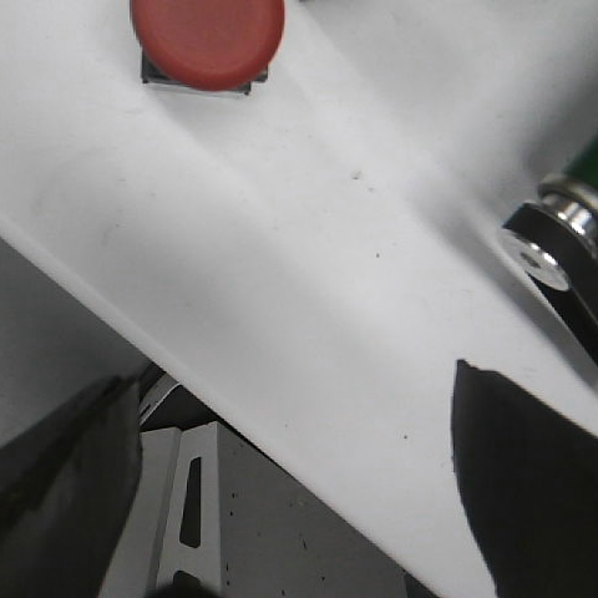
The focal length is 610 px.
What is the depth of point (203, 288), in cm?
23.9
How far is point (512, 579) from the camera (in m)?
0.092
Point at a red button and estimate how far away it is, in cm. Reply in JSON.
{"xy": [211, 44], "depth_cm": 15.3}
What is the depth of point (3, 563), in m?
0.067
